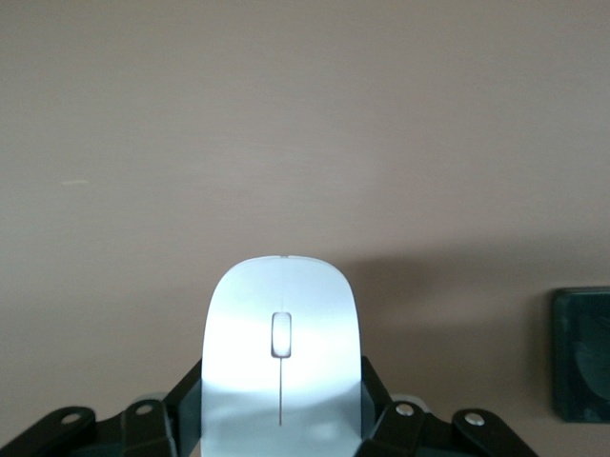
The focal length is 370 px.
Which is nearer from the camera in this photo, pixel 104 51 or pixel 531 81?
pixel 531 81

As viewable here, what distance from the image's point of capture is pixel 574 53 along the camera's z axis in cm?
23.1

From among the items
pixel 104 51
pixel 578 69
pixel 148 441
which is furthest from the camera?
pixel 104 51

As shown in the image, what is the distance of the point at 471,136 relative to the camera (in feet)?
0.79

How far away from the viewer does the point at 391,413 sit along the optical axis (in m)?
0.11

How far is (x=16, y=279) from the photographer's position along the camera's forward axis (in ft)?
0.91

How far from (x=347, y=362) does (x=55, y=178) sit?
25.7 cm

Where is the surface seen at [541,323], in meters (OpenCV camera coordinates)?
(0.153, 0.059, 0.239)

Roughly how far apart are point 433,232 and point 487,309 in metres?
0.06

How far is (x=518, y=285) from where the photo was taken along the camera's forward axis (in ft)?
0.79

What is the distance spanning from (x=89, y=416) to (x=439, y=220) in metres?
0.21

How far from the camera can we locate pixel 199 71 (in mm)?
255

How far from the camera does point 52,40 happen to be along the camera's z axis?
0.870ft

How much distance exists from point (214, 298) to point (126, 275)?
0.16 metres

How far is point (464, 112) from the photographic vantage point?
23.9cm

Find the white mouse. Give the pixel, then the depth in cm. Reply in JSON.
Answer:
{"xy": [281, 367], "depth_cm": 13.3}

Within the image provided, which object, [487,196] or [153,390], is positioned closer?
[487,196]

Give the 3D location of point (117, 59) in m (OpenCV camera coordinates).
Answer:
(-0.136, -0.124, 0.261)
